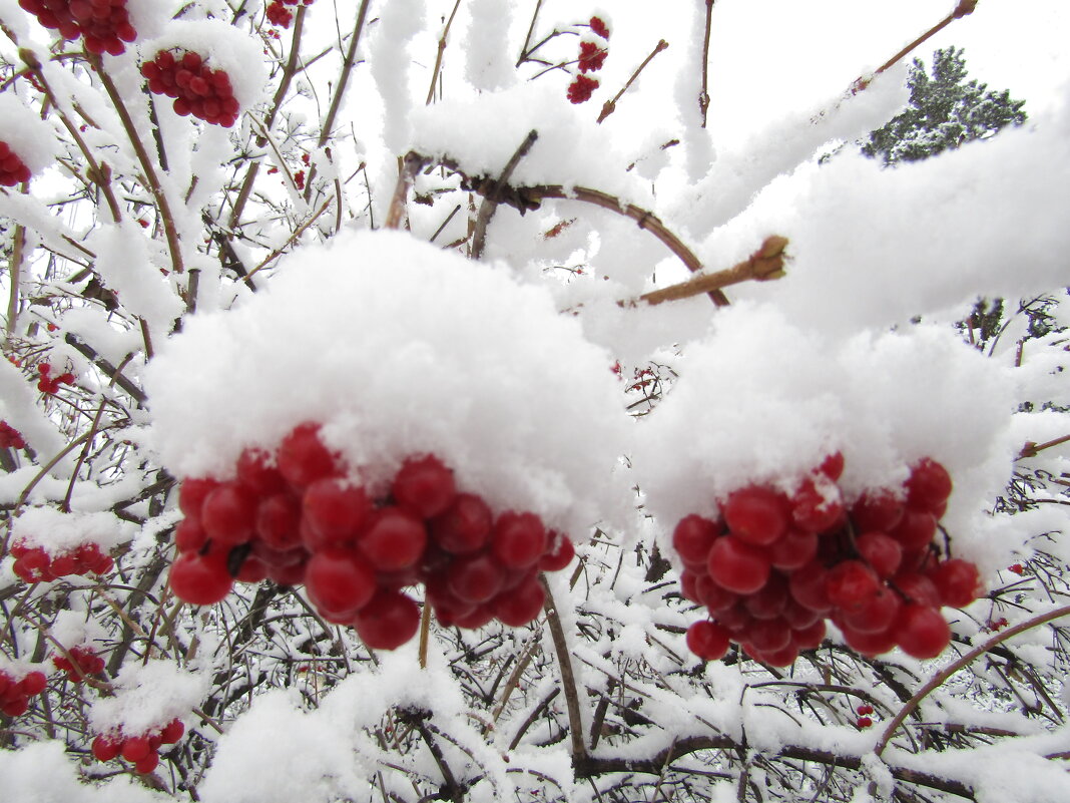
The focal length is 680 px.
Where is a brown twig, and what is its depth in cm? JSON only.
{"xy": [565, 674], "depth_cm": 18.6}
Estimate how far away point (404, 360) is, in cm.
8.9
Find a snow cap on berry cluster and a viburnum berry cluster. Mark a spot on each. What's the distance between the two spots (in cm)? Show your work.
Snow cap on berry cluster: pixel (399, 377), depth ≈ 8.9 cm
Viburnum berry cluster: pixel (363, 541), depth ≈ 9.0 cm
Offset in the image plane ≈ 2.2 cm
Depth offset = 9.0 − 8.9 = 0.1 cm
Total distance = √(offset in the image plane² + depth offset²) = √(2.2² + 0.1²) = 2.2 cm
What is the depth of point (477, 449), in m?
0.10
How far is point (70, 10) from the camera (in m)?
0.25
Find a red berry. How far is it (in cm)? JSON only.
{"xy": [340, 581], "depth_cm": 8.9}
